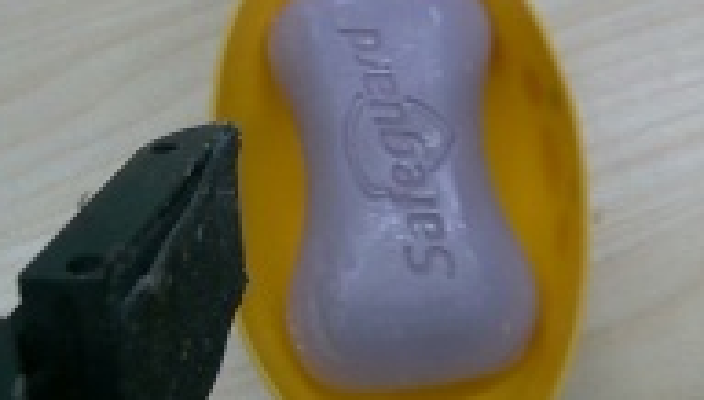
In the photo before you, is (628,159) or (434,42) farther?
(628,159)

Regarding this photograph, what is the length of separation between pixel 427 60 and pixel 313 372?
2.79 inches

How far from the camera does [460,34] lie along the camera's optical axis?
7.00 inches

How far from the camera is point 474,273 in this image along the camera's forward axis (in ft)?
0.54

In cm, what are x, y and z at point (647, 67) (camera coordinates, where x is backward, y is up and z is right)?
(-22.6, 3.9, 8.8)

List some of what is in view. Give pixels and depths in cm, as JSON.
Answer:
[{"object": "yellow dish", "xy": [544, 225], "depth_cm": 17.7}, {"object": "purple soap", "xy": [401, 177], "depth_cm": 16.9}]

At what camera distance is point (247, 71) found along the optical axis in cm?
18.2

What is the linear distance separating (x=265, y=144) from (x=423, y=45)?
4.3cm

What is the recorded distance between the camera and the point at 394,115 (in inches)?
6.78

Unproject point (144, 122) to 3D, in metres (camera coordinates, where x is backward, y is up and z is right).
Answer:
(-0.233, 0.023, -0.059)

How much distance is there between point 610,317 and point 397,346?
0.243 ft

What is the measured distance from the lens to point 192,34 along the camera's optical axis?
9.38 inches

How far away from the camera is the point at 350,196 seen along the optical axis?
17.0 cm

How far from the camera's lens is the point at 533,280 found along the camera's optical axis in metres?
0.17

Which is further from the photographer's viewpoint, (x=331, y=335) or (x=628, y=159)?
(x=628, y=159)

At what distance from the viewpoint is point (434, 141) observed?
0.17m

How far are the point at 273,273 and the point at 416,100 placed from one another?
0.160ft

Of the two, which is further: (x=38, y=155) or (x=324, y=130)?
(x=38, y=155)
